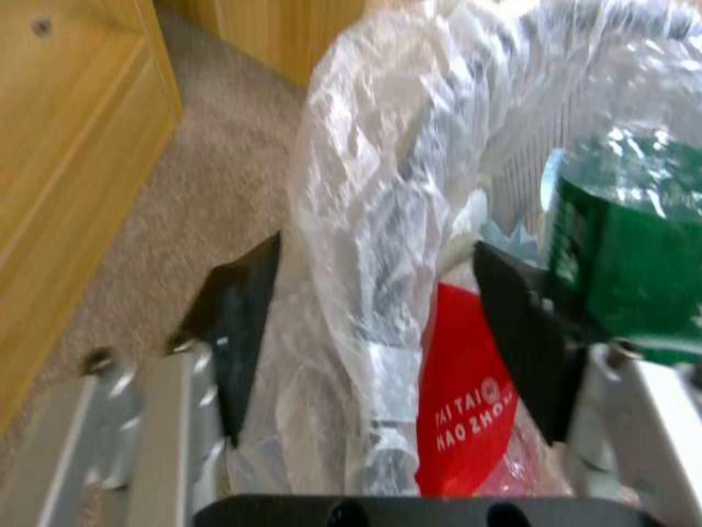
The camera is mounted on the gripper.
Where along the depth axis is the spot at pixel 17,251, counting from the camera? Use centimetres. 24.7 centimeters
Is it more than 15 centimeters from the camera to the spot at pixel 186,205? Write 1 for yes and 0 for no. 1
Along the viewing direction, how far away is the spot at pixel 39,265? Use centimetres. 26.7 centimeters
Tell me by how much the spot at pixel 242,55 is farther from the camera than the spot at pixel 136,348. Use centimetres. 10.1 centimeters
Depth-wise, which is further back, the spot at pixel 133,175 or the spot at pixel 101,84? The spot at pixel 133,175
